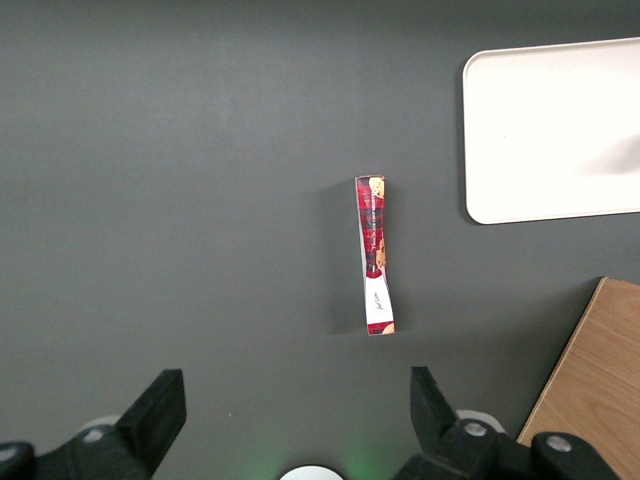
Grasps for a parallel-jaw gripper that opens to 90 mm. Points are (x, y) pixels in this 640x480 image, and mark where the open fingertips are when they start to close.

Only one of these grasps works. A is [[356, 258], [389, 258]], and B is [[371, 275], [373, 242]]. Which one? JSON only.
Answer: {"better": "A", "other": "too_narrow"}

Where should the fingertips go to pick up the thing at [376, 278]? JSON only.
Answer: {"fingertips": [[354, 257], [390, 253]]}

